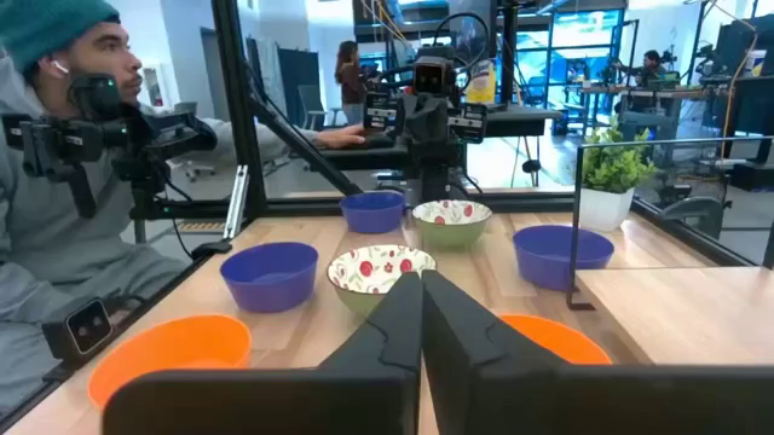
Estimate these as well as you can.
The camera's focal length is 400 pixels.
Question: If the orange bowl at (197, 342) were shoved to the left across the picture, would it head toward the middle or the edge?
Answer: the edge

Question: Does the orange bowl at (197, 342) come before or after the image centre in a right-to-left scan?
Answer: after

